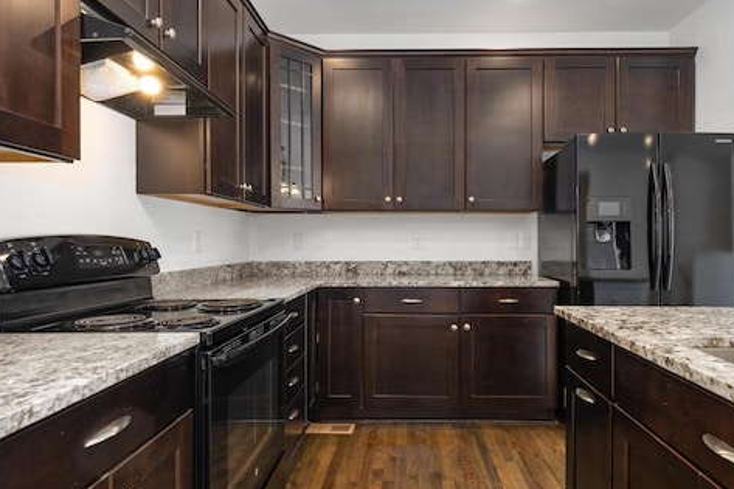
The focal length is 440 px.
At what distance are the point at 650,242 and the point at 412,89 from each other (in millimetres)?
1817

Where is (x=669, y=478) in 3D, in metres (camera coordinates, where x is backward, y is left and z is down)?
(-0.93, -0.68, 0.52)

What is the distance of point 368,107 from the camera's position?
3.10 m

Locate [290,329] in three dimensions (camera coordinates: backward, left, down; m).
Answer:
(-2.32, 0.38, 0.44)

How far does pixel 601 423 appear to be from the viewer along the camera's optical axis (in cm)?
130

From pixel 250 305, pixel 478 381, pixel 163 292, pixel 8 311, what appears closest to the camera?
pixel 8 311

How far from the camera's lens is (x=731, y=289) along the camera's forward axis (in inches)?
92.7

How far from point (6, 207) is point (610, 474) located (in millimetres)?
1998

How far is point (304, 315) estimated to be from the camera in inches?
104

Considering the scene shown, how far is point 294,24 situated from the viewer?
330cm

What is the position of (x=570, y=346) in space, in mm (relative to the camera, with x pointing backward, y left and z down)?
(-1593, -766, 383)

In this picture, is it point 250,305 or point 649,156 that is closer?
point 250,305

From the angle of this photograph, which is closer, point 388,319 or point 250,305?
point 250,305

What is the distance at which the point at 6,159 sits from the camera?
1316 millimetres

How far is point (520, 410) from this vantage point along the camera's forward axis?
2770 millimetres

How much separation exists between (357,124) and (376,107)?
0.18 m

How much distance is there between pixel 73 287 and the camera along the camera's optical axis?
1593mm

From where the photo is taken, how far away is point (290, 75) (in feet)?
9.64

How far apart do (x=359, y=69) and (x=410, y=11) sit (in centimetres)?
52

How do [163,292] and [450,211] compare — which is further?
[450,211]

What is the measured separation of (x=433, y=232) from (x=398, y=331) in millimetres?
916

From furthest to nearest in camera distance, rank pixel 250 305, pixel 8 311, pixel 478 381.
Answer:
pixel 478 381
pixel 250 305
pixel 8 311

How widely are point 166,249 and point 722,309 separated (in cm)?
248
